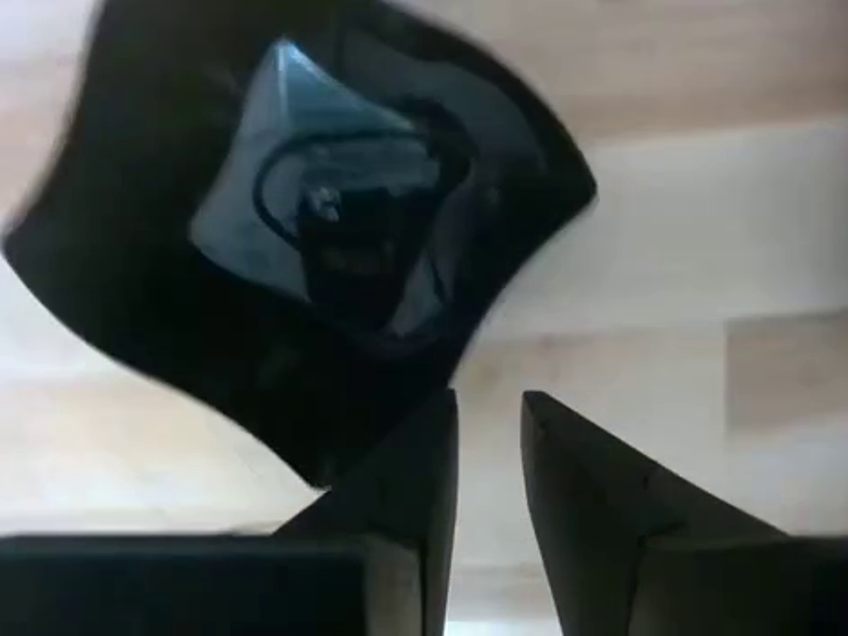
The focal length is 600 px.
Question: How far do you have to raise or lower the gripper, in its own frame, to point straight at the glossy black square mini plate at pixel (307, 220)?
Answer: up 28 mm

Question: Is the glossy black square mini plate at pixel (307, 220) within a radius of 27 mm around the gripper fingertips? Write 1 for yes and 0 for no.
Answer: 0

